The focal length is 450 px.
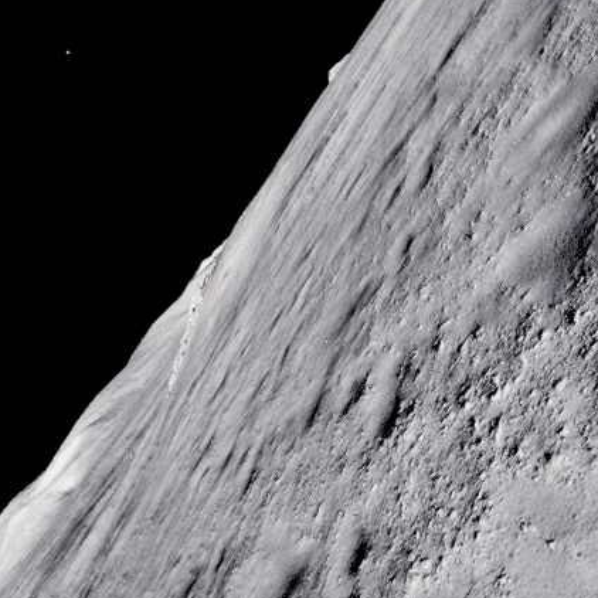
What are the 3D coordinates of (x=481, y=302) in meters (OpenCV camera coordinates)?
(1.66, 0.05, 4.45)

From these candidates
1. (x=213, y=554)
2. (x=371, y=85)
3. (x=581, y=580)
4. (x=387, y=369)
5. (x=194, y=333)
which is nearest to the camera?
(x=581, y=580)

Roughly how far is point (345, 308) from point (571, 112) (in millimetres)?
4063

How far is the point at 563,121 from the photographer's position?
4.79 meters

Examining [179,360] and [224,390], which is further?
[179,360]

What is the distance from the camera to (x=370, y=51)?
83.6 ft

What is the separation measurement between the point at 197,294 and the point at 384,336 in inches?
1353

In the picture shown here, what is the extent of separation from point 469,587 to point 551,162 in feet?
12.2

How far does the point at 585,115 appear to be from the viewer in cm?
450

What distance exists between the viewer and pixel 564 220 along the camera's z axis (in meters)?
4.01

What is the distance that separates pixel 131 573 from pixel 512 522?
14.8 metres

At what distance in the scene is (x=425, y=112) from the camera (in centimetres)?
931

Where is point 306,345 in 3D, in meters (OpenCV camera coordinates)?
(0.11, 0.90, 8.79)

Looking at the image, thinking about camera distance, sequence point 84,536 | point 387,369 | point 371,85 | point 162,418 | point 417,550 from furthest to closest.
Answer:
1. point 84,536
2. point 162,418
3. point 371,85
4. point 387,369
5. point 417,550

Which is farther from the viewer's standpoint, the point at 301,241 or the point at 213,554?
the point at 301,241

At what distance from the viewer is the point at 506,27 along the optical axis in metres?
7.64

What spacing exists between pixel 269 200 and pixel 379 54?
376 inches

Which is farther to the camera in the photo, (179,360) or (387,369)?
(179,360)

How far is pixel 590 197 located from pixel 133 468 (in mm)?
36406

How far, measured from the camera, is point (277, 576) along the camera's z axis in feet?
17.3

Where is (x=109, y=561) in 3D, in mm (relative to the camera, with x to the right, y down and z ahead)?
(-8890, 12349, 19769)

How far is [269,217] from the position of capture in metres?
25.5

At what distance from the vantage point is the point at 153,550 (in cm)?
1233
